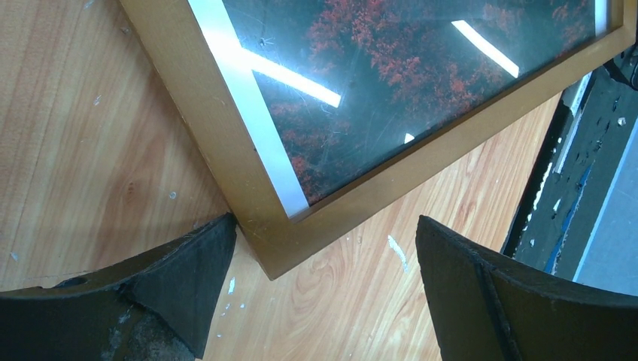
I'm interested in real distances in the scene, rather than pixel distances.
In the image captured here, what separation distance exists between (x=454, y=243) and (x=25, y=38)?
15.7 cm

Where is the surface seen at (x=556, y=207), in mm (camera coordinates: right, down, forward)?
(213, 22, 296)

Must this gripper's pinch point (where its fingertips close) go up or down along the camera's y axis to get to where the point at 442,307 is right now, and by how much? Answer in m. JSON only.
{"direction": "down", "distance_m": 0.027}

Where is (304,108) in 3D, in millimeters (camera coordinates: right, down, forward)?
(-10, -35, 152)

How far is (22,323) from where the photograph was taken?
4.7 cm

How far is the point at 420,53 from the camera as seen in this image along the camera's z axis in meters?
0.177

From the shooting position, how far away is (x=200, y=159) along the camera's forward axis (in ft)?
0.462

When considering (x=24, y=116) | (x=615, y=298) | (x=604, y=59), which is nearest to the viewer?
(x=615, y=298)

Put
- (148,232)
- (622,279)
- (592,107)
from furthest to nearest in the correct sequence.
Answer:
(622,279), (592,107), (148,232)

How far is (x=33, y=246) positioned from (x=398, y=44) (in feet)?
0.598

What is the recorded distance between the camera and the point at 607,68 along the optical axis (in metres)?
0.285

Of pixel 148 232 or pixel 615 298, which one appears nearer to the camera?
pixel 615 298

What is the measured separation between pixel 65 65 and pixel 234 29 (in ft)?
0.199

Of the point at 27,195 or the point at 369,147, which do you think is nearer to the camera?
the point at 27,195

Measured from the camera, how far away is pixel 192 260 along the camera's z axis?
0.344ft

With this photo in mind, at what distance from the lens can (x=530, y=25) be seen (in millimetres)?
213

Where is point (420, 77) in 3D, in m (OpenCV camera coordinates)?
(0.053, -0.059, 0.180)

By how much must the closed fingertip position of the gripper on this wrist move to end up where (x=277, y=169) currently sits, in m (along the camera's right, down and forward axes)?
(-0.020, -0.024, 0.001)

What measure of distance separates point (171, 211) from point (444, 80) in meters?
0.162

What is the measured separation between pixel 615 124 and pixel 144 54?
0.393 metres

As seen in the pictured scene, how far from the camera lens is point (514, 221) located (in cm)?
27.3

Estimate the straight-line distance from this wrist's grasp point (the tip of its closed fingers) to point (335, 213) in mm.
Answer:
18

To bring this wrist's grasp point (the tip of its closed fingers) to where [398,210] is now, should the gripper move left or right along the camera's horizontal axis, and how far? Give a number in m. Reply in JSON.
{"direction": "right", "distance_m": 0.047}

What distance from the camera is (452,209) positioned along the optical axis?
0.228 m

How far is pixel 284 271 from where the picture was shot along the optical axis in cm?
15.8

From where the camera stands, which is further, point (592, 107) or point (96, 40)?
point (592, 107)

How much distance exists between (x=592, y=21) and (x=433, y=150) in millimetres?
179
